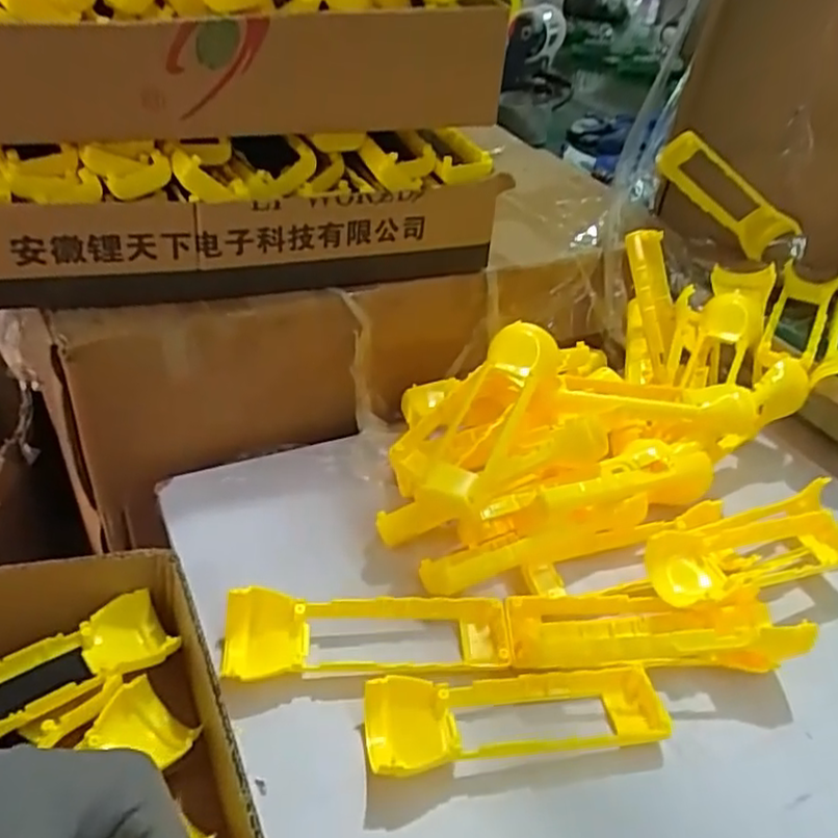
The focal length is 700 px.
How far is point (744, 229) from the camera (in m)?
0.682
